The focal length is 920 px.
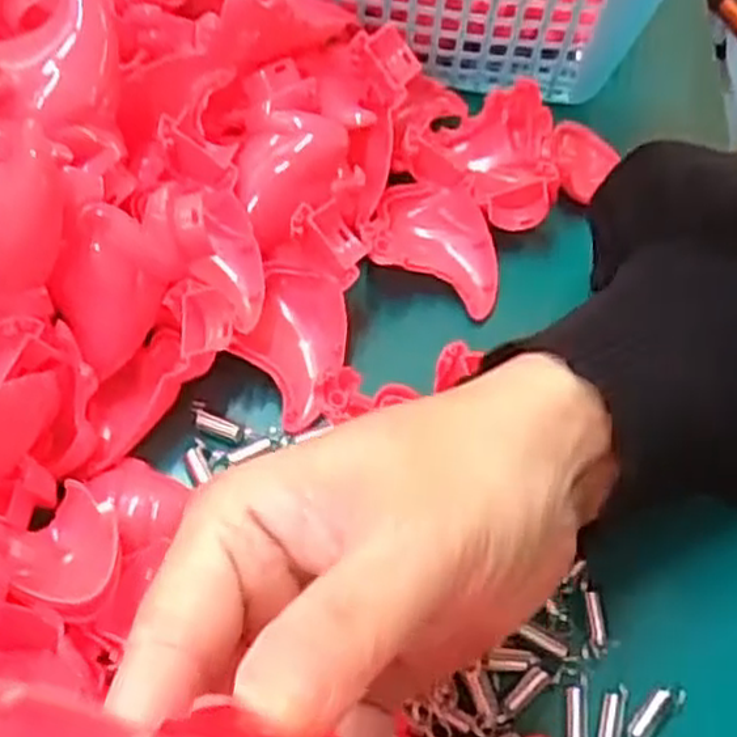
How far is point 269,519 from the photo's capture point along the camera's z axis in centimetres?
19.6

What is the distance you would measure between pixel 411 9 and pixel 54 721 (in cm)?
34.0

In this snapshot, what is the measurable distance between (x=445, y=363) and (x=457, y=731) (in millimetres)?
122

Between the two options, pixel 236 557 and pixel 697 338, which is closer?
pixel 236 557

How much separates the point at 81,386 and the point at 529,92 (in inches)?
8.82

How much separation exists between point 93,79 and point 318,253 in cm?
9.7

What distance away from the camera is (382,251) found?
1.149ft

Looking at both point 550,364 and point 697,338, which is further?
point 697,338

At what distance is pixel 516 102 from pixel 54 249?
0.208 m

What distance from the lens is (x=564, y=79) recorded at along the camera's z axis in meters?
0.421

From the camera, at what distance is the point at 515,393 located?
22.7 centimetres

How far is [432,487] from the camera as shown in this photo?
7.46 inches

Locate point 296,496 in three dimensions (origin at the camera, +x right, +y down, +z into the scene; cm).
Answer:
(-1.6, 2.8, 19.7)

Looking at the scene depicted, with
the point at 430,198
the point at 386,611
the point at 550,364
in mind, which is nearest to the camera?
the point at 386,611

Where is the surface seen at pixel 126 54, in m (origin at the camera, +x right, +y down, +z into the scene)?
(-0.093, -0.120, 0.354)

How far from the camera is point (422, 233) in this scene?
14.99 inches

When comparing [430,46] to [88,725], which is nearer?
[88,725]

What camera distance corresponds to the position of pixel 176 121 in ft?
1.090

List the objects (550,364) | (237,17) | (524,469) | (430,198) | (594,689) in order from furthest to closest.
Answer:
(430,198) → (237,17) → (594,689) → (550,364) → (524,469)

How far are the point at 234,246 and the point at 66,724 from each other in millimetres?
233

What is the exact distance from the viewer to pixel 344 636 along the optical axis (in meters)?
0.159

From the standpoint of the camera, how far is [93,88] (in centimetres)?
31.1

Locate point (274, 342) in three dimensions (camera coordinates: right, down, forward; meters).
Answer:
(-0.035, -0.009, 0.335)
